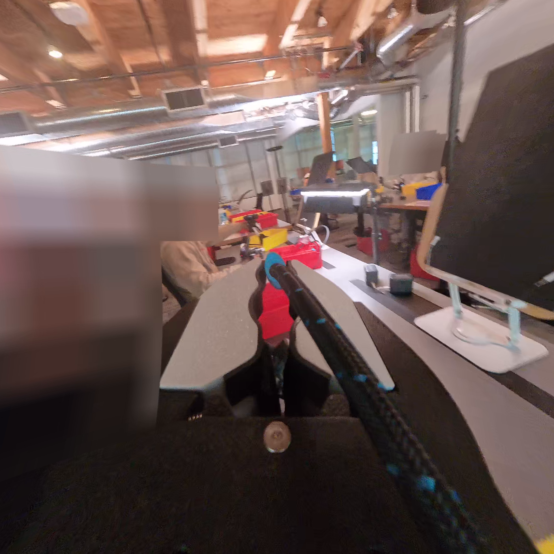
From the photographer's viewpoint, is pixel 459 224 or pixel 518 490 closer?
pixel 518 490

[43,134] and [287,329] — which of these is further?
[43,134]

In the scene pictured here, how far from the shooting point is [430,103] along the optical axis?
475.6 cm

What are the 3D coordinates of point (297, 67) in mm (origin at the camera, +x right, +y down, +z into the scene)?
(412, -4178, 4646)

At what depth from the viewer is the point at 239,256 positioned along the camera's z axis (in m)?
1.651

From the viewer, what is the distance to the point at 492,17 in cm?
348.0

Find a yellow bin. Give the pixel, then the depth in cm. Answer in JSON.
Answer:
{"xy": [271, 238], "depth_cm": 173.3}

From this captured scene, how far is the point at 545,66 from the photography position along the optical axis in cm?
41.5

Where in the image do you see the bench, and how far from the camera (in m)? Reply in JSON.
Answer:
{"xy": [344, 267], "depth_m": 1.184}

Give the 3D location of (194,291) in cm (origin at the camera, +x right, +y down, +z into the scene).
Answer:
(-42.0, 7.6, 118.5)

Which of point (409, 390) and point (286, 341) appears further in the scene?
point (286, 341)

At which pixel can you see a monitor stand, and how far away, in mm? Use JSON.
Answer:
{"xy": [479, 341], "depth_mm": 568}

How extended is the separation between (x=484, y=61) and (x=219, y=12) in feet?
13.623

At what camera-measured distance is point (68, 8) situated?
218.1 centimetres

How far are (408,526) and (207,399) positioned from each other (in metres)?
0.047

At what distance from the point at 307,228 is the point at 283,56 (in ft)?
12.197

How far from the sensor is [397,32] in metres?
3.298

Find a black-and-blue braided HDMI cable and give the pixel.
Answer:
(338, 336)

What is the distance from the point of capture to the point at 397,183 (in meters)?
2.888

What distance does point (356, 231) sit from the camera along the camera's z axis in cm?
358.5

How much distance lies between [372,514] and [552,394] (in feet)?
2.160
